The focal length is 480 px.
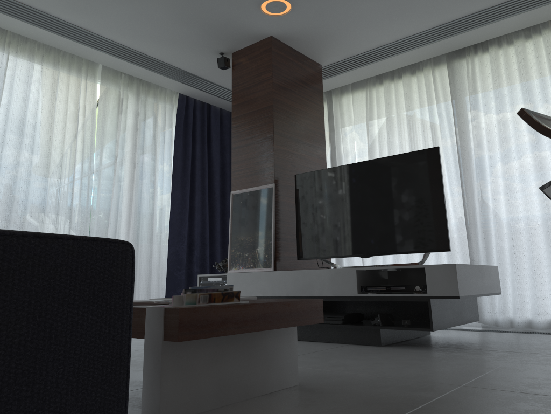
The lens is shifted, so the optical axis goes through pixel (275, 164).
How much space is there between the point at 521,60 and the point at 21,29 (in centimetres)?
436

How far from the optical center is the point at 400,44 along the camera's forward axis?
4.43 m

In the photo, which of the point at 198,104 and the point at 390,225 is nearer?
the point at 390,225

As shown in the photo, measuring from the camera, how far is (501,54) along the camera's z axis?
4.41 m

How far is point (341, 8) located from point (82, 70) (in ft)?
8.28

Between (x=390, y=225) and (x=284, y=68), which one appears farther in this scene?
(x=284, y=68)

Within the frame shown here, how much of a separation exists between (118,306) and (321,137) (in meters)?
3.81

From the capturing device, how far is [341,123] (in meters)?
5.37

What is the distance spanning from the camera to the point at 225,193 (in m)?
5.79

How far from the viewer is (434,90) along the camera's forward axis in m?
4.72

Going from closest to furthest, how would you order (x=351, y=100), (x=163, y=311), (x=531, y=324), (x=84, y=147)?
(x=163, y=311) → (x=531, y=324) → (x=84, y=147) → (x=351, y=100)

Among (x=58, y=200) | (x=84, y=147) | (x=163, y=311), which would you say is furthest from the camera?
(x=84, y=147)

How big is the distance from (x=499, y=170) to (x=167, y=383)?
367 centimetres

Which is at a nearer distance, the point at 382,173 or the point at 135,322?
the point at 135,322

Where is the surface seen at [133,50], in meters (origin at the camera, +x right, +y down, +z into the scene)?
(-1.33, -1.06, 4.44)

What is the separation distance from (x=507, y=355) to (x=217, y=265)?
2.58 meters

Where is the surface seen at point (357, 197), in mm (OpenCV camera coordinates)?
(614, 247, 3558)

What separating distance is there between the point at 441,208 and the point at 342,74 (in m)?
2.31

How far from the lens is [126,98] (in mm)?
4938

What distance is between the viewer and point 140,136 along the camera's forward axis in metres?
5.02

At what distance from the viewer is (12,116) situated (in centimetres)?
407

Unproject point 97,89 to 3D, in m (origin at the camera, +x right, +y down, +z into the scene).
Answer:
(-1.77, -0.74, 4.71)

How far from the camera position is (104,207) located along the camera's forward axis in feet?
14.9
